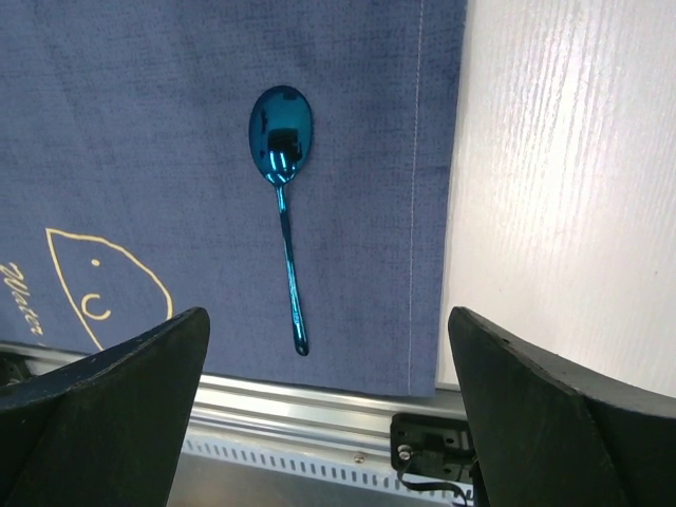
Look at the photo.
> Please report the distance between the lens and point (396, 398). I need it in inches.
Approximately 13.7 inches
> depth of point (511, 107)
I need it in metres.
Approximately 0.216 metres
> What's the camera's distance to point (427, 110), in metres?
Approximately 0.224 metres
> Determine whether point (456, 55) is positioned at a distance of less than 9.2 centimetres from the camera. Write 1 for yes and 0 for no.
0
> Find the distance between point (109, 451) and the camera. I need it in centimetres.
Approximately 8.4 centimetres
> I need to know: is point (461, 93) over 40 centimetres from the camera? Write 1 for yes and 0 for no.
0
